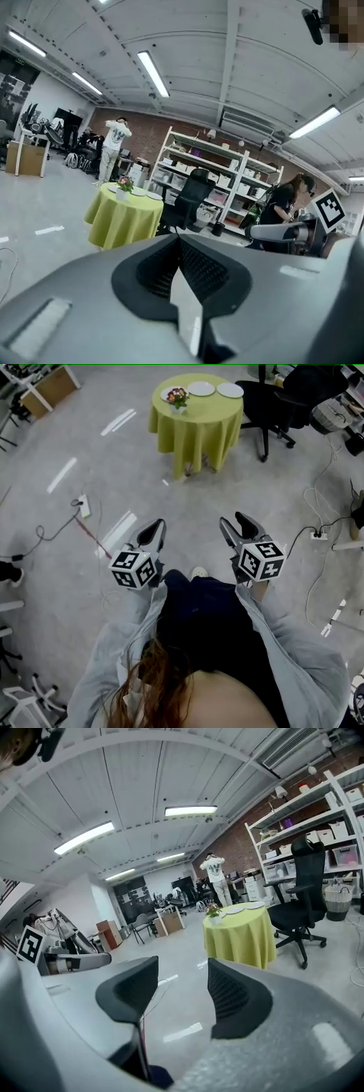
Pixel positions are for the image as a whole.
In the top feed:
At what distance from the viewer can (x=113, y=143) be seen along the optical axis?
90.93 inches

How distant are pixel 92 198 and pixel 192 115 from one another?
3.49m

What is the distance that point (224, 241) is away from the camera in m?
2.07

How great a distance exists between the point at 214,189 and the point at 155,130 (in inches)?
104.65

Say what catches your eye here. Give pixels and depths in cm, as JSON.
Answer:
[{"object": "distant table", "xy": [124, 217], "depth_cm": 61.0}, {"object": "back wall", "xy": [149, 127], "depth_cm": 354.5}]

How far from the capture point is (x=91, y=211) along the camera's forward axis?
24.95 inches

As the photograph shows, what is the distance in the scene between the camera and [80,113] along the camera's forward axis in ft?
11.18

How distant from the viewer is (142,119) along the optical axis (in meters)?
3.61

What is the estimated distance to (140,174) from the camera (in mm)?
2969

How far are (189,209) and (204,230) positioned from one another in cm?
135.6

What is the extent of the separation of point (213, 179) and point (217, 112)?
6.093ft

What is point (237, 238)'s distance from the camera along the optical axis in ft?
7.80

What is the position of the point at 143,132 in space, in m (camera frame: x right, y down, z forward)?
(-1.310, -1.683, 3.578)

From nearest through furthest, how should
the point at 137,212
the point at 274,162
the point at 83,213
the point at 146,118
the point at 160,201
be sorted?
the point at 137,212
the point at 160,201
the point at 83,213
the point at 274,162
the point at 146,118

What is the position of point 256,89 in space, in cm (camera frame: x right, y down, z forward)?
(137.2, -166.2, 153.2)

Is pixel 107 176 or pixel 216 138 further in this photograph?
pixel 216 138

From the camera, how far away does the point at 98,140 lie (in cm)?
250.9

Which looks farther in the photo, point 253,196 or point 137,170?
point 137,170
